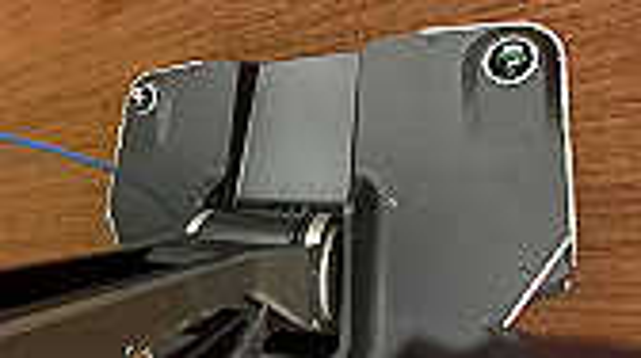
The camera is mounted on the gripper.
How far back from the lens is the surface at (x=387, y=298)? It's about 38.7 cm away.
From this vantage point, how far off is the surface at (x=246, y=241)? Roughly 33.4 cm from the viewpoint.
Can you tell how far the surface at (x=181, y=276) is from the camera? The depth is 19.2 cm.
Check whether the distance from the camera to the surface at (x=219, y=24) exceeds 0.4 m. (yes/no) yes
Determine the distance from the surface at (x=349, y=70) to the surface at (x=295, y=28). They're about 29.6 cm apart.
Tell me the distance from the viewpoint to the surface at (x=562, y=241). I'd estimate 34.2 cm.
